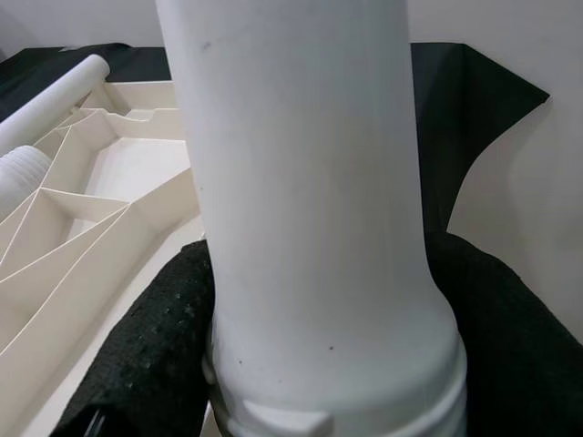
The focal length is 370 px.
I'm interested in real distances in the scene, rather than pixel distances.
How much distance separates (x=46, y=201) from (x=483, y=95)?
1.403 ft

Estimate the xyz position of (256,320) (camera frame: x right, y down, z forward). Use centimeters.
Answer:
(-0.6, 1.7, 6.2)

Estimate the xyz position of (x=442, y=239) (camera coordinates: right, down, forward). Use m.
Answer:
(0.033, 0.005, 0.081)

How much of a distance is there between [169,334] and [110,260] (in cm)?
22.2

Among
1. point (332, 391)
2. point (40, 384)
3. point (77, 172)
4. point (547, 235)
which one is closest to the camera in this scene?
point (332, 391)

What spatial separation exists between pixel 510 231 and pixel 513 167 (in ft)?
0.385

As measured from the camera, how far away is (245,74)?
0.055 metres

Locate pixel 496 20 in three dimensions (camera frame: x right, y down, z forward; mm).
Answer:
(196, -189, 354)

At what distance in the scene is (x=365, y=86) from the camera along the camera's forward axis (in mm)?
56

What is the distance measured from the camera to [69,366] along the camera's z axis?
223mm

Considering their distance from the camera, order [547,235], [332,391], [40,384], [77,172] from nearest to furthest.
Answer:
[332,391], [40,384], [77,172], [547,235]

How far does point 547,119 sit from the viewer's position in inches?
15.57

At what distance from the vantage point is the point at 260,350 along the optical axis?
0.199 ft

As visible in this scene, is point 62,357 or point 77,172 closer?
point 62,357

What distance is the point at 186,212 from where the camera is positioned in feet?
0.941

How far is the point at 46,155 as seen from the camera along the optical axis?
36.5 centimetres

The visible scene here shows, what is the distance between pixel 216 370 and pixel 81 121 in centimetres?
40.7

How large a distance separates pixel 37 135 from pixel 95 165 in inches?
2.84

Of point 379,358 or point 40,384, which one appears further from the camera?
point 40,384

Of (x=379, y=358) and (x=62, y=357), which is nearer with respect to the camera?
(x=379, y=358)

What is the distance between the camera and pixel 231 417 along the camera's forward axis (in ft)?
0.207

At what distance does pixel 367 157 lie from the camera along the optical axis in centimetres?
5.6
